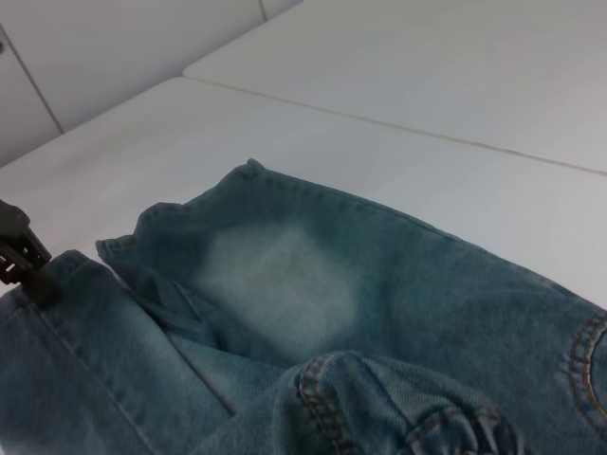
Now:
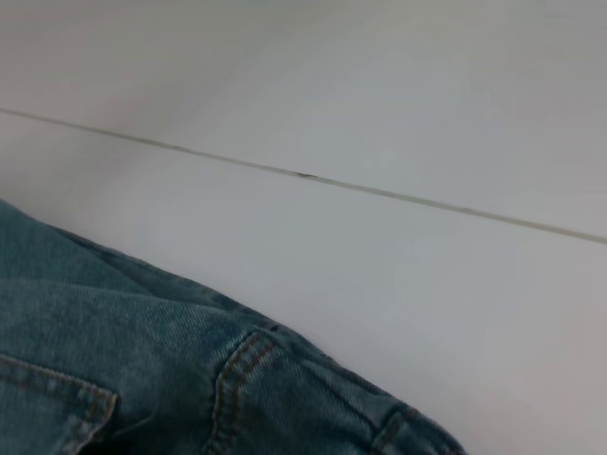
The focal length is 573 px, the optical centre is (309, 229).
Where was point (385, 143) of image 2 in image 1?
out of view
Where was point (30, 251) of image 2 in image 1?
[395, 229]
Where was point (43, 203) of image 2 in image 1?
[394, 192]
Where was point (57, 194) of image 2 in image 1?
[405, 186]
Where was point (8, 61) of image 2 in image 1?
[349, 74]
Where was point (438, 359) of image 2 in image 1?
out of view
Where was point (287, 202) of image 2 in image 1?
out of view
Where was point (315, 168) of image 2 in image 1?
out of view
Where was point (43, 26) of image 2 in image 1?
[374, 43]
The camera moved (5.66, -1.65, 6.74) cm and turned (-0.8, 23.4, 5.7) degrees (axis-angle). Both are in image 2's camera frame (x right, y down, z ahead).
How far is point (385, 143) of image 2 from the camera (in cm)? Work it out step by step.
Match in image 1: out of view, so can't triangulate
Estimated depth ≈ 42.2 cm
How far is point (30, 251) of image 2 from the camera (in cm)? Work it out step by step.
Match in image 1: (395, 229)
Lens distortion: small
Corrected for the turn = (395, 229) rotated by (0.8, -23.4, -5.7) degrees = (156, 224)
Parallax in x = 156 − 30 = 126 px
Pixels from centre = 156 − 309 = -153 px
Depth = (focal length × move right − pixels from centre × move ahead) / parallax = (573 × 5.66 − (-153) × 6.74) / 126 = (3243.18 − (-1031.22)) / 126 = 4274.4 / 126 = 33.9 cm
